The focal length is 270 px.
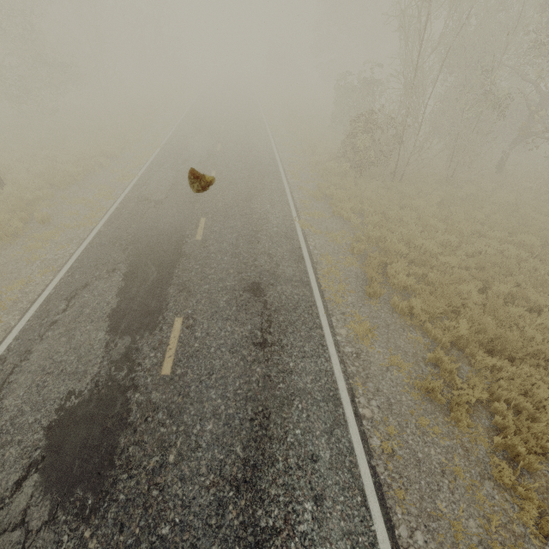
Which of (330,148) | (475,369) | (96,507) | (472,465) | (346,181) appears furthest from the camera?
(330,148)

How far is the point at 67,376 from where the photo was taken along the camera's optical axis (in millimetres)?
5469

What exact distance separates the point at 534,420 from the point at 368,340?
3.54 meters

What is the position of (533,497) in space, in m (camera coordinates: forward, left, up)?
(4.49, -4.23, -3.64)

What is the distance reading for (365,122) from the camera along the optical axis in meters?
14.6

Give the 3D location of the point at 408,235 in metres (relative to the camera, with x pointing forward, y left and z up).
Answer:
(10.73, -5.25, 1.53)

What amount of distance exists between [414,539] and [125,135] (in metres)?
23.2

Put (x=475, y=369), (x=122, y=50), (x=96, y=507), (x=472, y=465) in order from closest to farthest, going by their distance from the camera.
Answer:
(x=96, y=507) < (x=472, y=465) < (x=475, y=369) < (x=122, y=50)

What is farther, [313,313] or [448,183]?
[448,183]

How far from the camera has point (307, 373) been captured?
5875 mm

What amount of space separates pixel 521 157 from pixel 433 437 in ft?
81.3

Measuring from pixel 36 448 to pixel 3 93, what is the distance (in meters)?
22.8

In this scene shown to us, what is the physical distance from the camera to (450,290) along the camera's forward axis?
7684 mm

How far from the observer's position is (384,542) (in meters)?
3.96

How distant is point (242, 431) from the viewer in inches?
192

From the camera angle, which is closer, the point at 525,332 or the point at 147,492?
the point at 147,492

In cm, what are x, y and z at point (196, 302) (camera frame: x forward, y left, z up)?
(714, 204, -73)

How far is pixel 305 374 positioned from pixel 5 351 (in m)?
6.46

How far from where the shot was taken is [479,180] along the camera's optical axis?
50.4 feet

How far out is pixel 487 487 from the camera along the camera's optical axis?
4680 millimetres

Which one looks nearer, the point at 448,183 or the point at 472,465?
the point at 472,465

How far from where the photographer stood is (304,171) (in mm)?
15773
